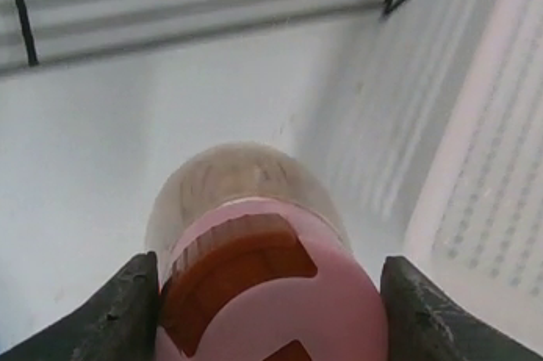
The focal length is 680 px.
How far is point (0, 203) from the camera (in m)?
0.368
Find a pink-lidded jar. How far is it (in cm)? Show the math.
Position in the image: (273, 314)
Endpoints: (163, 306), (377, 290)
Apparent span = sqrt((377 - 163)^2 + (306 - 290)^2) = 215 px
Actual span: about 4.1 cm
Depth = focal length * actual span / apparent span = 680 * 4.1 / 215 = 13.0 cm
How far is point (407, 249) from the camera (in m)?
0.309
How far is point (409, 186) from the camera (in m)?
0.421
